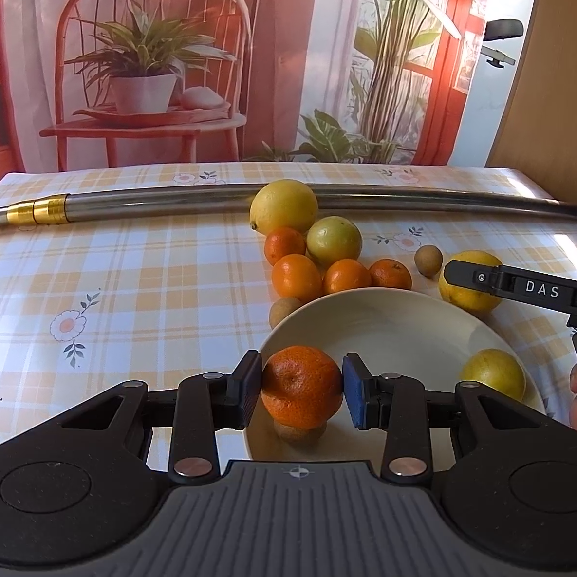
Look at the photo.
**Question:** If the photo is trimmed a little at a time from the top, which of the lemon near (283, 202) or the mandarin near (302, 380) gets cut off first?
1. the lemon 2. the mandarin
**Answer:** 1.

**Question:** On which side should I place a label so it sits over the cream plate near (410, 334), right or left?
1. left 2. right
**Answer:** 2.

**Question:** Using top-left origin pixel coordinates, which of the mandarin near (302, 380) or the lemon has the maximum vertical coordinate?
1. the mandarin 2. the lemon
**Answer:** 1.

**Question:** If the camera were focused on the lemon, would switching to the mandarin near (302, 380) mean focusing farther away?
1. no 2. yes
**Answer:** 1.

